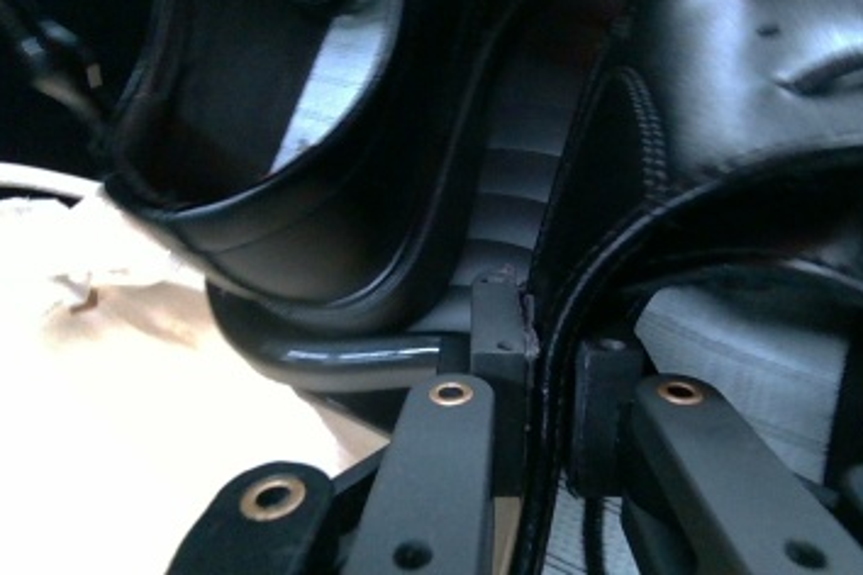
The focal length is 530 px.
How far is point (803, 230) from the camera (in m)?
0.078
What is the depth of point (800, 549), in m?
0.050
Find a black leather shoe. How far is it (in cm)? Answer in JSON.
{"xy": [296, 127], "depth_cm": 19.6}
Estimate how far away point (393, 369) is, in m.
0.193
